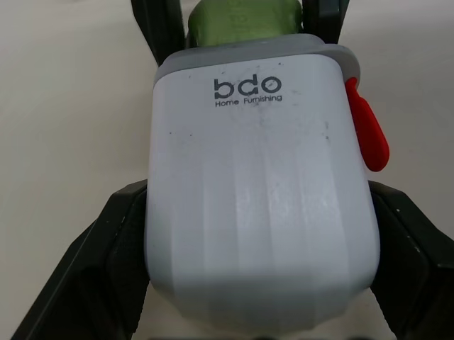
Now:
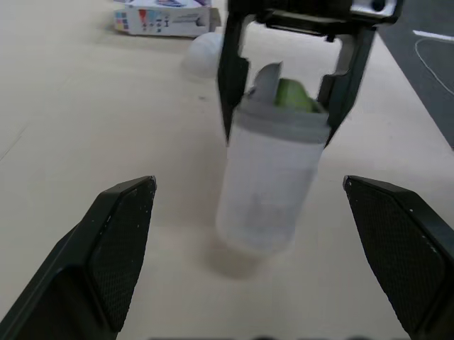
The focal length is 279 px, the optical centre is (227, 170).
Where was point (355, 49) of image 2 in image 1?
moved
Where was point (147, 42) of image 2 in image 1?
out of view
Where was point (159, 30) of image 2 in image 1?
out of view
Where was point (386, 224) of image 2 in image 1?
on the gripper
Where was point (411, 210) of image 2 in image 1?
on the gripper
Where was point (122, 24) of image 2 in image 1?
out of view
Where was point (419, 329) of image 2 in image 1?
on the gripper
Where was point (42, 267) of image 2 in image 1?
on the gripper
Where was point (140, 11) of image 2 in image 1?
out of view
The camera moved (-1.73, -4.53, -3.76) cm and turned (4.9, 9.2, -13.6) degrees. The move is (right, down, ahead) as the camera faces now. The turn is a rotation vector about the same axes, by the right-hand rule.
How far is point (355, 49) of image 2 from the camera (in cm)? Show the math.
Same point in image 1: it moved, so can't triangulate
Depth ≈ 14.2 cm
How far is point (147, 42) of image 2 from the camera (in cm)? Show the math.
Same point in image 1: out of view, so can't triangulate
Depth ≈ 36.9 cm
